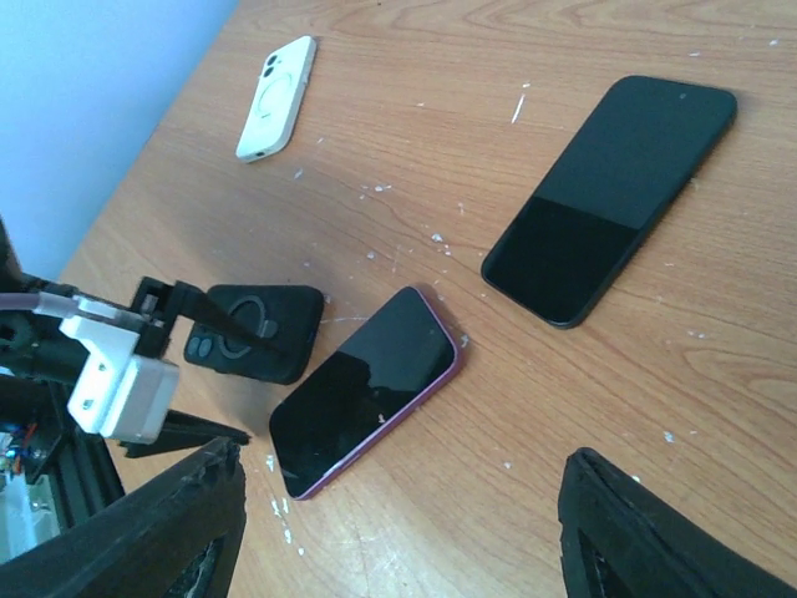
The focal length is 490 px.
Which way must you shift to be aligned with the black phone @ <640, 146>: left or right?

right

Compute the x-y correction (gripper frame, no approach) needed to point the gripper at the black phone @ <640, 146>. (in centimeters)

right 12.7 centimeters, then up 2.4 centimeters

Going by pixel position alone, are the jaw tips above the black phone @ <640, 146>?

no

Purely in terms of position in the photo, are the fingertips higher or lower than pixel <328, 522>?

higher

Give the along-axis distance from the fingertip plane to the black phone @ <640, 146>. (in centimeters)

about 20.2 centimeters

